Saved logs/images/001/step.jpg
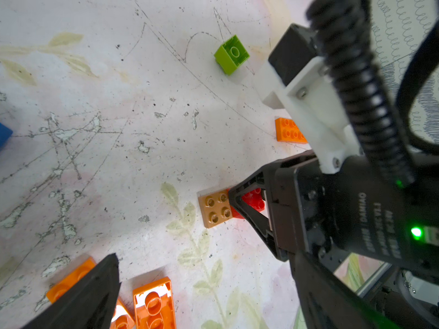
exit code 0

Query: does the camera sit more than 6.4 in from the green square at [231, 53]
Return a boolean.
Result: true
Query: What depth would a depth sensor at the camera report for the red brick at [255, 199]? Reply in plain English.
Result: The range from the camera to the red brick at [255, 199] is 7.9 in.
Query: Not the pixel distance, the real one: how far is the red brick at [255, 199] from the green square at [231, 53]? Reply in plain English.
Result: The red brick at [255, 199] and the green square at [231, 53] are 6.6 in apart.
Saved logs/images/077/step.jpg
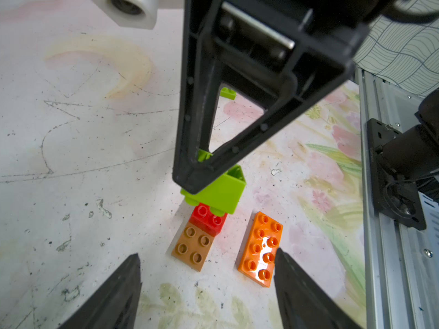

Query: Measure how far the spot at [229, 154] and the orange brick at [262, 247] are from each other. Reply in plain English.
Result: The straight-line distance between the spot at [229, 154] and the orange brick at [262, 247] is 6.0 in.
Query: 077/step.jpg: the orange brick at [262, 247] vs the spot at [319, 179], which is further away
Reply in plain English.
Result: For the orange brick at [262, 247] versus the spot at [319, 179], the deeper object is the spot at [319, 179].
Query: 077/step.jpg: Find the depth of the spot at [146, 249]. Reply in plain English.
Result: Looking through the camera, the spot at [146, 249] is about 7.0 in away.
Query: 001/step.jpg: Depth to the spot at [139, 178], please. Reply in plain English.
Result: The spot at [139, 178] sits 6.9 in from the camera.
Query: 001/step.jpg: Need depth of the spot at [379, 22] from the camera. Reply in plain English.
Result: In camera coordinates, the spot at [379, 22] has a depth of 20.2 in.
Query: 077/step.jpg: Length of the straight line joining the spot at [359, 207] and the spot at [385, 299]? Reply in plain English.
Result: Measured point to point, the spot at [359, 207] and the spot at [385, 299] are 4.0 in apart.
